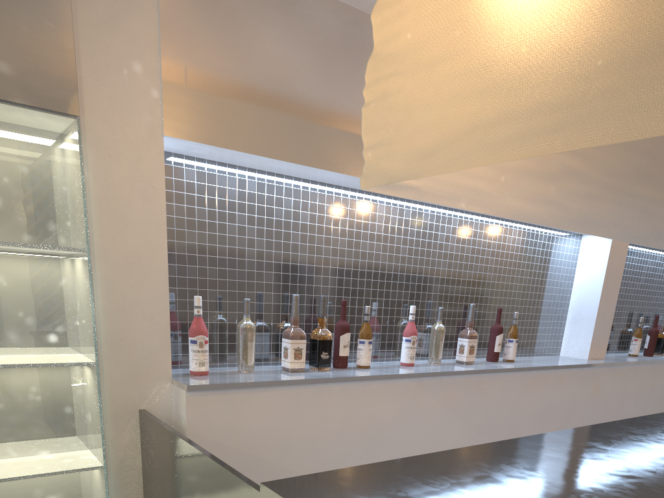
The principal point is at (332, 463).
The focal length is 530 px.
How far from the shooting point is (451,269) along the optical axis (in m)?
1.75

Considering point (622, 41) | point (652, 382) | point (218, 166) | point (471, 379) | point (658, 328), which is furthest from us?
point (658, 328)

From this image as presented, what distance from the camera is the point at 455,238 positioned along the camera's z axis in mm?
1724

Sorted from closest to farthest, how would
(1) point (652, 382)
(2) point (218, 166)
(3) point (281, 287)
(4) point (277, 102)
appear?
(4) point (277, 102) < (2) point (218, 166) < (3) point (281, 287) < (1) point (652, 382)

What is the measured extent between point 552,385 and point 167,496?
1441 mm

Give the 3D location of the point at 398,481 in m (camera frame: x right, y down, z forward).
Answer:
(0.10, 0.03, 0.77)

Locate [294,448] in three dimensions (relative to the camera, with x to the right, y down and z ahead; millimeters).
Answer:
(-95, -38, 1333)

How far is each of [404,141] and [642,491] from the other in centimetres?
59

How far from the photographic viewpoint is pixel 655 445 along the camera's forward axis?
1.06 meters

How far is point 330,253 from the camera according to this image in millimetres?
1472

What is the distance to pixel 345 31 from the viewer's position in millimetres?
1186

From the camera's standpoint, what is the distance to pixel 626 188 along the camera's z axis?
0.98 metres

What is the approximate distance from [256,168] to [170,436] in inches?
28.4

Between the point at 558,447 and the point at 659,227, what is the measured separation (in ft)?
1.69

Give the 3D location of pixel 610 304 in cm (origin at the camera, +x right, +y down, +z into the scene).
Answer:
(112, -64, 214)

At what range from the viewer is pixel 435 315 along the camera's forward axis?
177 centimetres

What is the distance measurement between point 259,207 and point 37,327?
24.4 inches

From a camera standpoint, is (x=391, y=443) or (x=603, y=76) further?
(x=391, y=443)

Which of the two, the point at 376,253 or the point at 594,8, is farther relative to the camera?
the point at 376,253

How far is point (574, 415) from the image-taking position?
2.06 metres

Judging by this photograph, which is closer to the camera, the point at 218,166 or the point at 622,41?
the point at 622,41

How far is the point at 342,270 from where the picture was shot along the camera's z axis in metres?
1.51

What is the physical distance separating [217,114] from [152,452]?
702 millimetres
